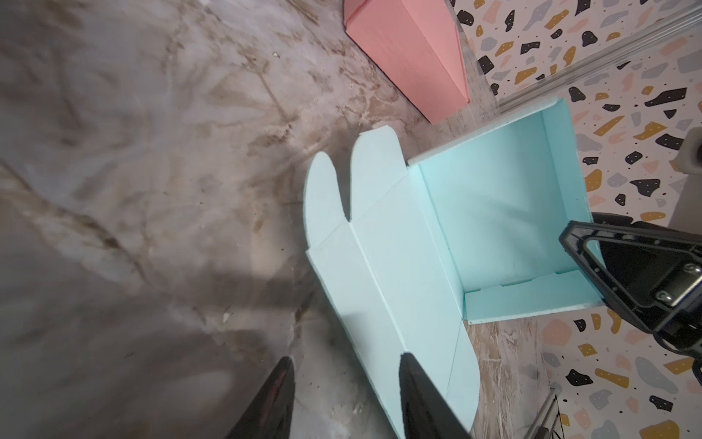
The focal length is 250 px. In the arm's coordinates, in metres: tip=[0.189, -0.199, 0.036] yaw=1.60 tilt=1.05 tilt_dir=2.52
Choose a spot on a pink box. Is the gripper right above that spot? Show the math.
Pink box: at (406, 32)
Going straight down, the gripper lands at: (300, 363)
Error right in the picture ≈ 0.057 m
Error up in the picture ≈ 0.211 m
Picture right, in the arm's axes = (cos(yaw), sin(yaw)) = (cos(1.60), sin(1.60)) = (-0.029, 1.000)
Picture up, in the arm's axes = (-sin(yaw), cos(yaw)) = (-1.000, -0.029)
Move = error right × picture right + error up × picture up = 0.057 × (-0.029, 1.000) + 0.211 × (-1.000, -0.029) = (-0.213, 0.051) m
Target = tip + move = (0.189, -0.199) + (-0.213, 0.051) = (-0.024, -0.148) m
Length of the move = √((-0.213)² + 0.051²) = 0.219 m
Lined up (within 0.02 m)? 0.219 ≥ 0.02, so no
